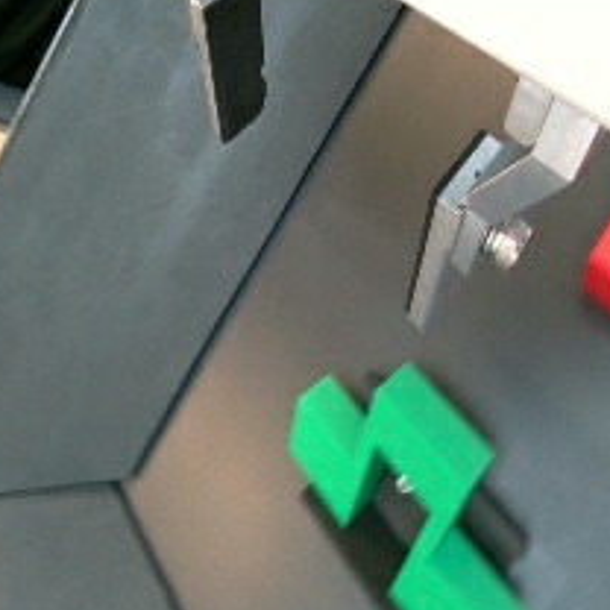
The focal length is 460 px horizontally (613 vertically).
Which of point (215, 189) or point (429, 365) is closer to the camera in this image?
point (429, 365)

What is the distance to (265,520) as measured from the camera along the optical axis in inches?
14.74

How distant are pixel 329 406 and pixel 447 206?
21.8 cm

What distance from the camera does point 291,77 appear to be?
38.8 cm

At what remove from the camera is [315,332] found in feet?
1.257

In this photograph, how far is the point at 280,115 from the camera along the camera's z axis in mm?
393

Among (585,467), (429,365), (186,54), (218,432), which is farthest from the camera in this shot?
(218,432)

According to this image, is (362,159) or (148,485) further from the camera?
(148,485)

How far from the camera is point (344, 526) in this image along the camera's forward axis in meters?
0.316

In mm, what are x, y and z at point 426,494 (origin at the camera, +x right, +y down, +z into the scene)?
(66, 77, 249)

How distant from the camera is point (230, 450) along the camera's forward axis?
40.0 cm

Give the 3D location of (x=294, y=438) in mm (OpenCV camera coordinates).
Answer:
(-8, 72, 332)

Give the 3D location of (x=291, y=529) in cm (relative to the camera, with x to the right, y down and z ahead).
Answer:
(-1.1, 13.3, 36.3)

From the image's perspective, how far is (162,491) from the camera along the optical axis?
0.423 metres

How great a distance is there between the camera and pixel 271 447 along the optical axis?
38.3cm

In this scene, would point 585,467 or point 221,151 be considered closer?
point 585,467

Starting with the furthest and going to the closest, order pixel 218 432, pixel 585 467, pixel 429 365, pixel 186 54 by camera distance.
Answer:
pixel 218 432, pixel 186 54, pixel 429 365, pixel 585 467

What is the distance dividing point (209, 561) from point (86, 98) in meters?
0.308

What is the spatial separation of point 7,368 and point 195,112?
0.776ft

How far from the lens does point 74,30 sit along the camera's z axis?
14.06 inches

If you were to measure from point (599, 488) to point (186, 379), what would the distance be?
33.3cm

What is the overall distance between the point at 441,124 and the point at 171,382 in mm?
290

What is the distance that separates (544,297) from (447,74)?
0.512 ft
